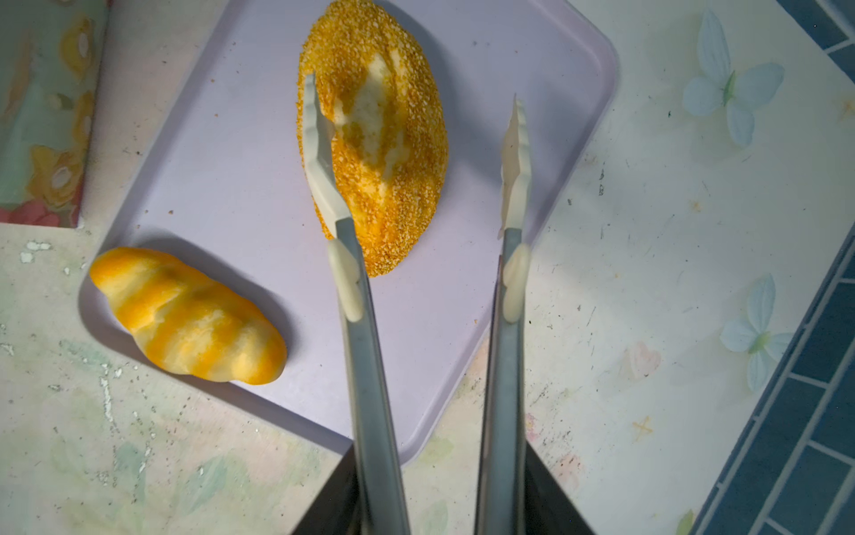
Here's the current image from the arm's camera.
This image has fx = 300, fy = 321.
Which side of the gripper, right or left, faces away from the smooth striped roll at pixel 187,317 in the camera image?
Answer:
Right.
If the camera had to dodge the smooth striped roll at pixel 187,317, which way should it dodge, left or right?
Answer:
Right.
